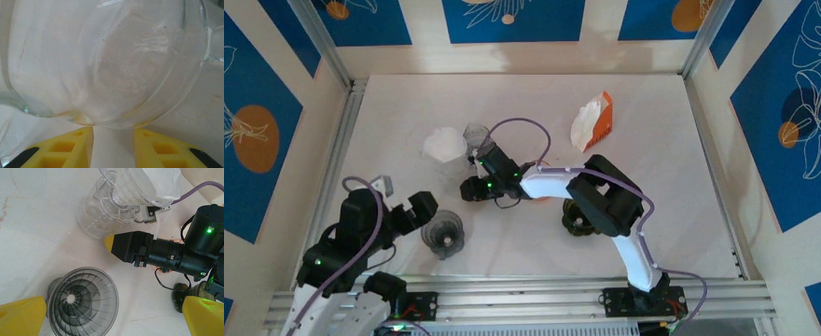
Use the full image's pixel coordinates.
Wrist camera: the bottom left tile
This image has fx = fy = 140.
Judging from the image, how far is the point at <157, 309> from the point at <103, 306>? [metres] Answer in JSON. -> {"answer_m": 0.215}
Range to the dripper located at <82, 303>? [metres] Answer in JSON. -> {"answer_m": 0.255}
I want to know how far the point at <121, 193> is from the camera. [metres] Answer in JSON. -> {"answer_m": 0.193}
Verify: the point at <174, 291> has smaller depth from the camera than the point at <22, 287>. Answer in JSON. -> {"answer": false}
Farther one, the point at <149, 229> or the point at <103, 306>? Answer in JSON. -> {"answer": "point at <149, 229>"}
